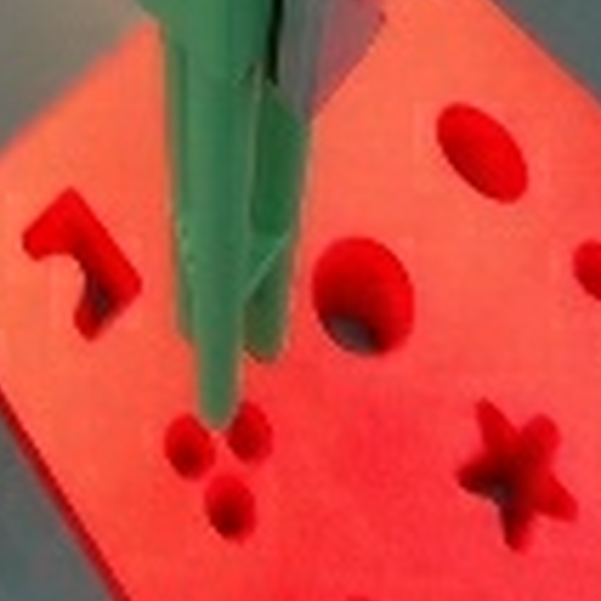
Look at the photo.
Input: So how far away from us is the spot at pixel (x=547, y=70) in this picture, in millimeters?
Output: Estimated at 364 mm.
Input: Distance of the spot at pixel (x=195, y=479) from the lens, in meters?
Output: Roughly 0.292 m from the viewpoint.
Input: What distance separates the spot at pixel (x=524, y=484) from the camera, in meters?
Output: 0.326 m or so.
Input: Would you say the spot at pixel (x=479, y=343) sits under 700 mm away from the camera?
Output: Yes.
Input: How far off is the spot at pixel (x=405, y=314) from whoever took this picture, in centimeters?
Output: Approximately 33.3 cm.
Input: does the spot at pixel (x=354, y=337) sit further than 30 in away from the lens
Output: No.
